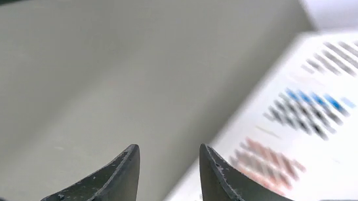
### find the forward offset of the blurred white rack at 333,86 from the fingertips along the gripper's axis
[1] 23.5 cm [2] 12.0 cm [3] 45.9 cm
[2] 12.0 cm

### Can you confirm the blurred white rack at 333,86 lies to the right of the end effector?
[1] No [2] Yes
[2] Yes

